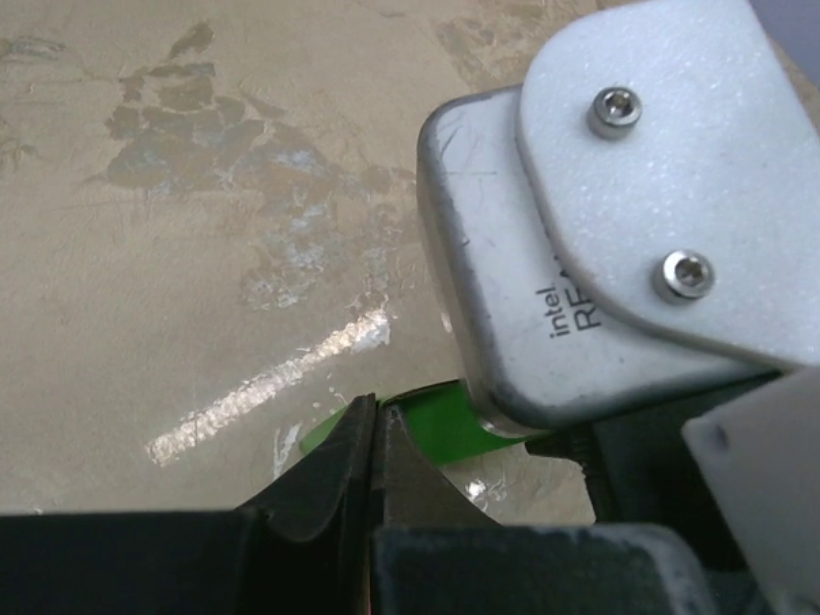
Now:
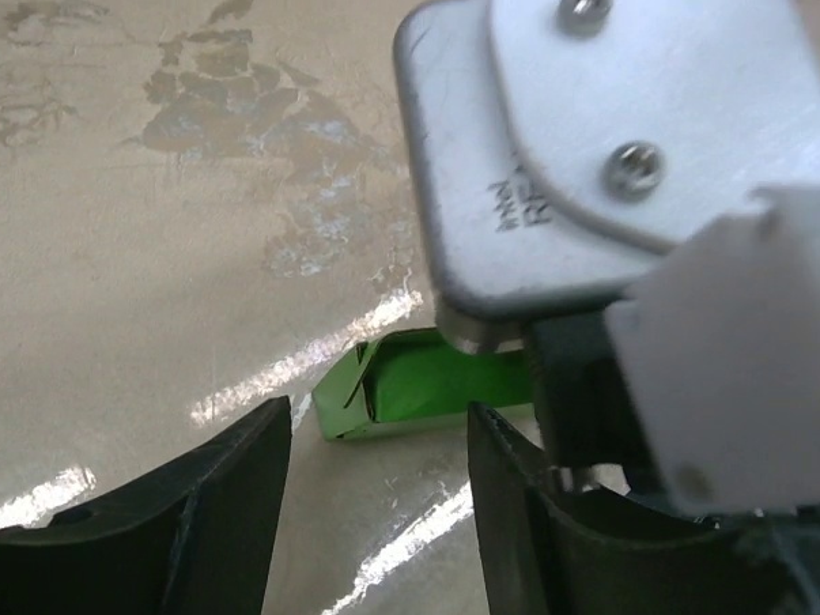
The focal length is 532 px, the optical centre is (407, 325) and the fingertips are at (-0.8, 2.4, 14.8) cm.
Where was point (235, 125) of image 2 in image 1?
[203, 159]
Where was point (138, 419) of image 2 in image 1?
[118, 466]
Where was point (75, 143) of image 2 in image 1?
[36, 183]
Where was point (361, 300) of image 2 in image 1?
[340, 328]
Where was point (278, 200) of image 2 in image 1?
[250, 232]
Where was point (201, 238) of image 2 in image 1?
[174, 275]
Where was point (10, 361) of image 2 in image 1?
out of view
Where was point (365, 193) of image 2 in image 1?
[337, 222]
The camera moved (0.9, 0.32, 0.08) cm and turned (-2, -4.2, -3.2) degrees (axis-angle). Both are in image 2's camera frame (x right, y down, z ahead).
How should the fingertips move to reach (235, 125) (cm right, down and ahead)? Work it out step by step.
Match in image 1: (203, 159)
Lens distortion: small
Corrected for the turn = (203, 159) rotated by (2, 4.2, 3.2) degrees = (254, 133)
Disparity in x = 254 - 235 = 19 px
Pixels from centre = 254 - 407 = -153 px
Depth = (focal length * move right - pixels from centre * move ahead) / disparity = (532 * 0.9 - (-153) * 0.08) / 19 = (478.8 - (-12.24)) / 19 = 491.04 / 19 = 25.8 cm
Right of the camera = (x - centre x) * depth / focal length = (235 - 407) * 25.8 / 532 = -8.3 cm
Down from the camera = (y - centre y) * depth / focal length = (125 - 325) * 25.8 / 532 = -9.7 cm
Offset = (right, down, depth) - fingertips = (-8.3, -9.7, 25.8) - (-0.8, 2.4, 14.8) = (-7.5, -12.1, 11.0) cm
Would closing now pinch that exact spot? no
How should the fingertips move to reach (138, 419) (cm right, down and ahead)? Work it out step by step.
Match in image 1: (118, 466)
Lens distortion: small
Corrected for the turn = (118, 466) rotated by (2, 4.2, 3.2) degrees = (162, 427)
Disparity in x = 162 - 138 = 24 px
Pixels from centre = 162 - 407 = -245 px
Depth = (focal length * move right - pixels from centre * move ahead) / disparity = (532 * 0.9 - (-245) * 0.08) / 24 = (478.8 - (-19.6)) / 24 = 498.4 / 24 = 20.8 cm
Right of the camera = (x - centre x) * depth / focal length = (138 - 407) * 20.8 / 532 = -10.5 cm
Down from the camera = (y - centre y) * depth / focal length = (419 - 325) * 20.8 / 532 = 3.7 cm
Offset = (right, down, depth) - fingertips = (-10.5, 3.7, 20.8) - (-0.8, 2.4, 14.8) = (-9.7, 1.3, 6.0) cm
Would closing now pinch that exact spot? no
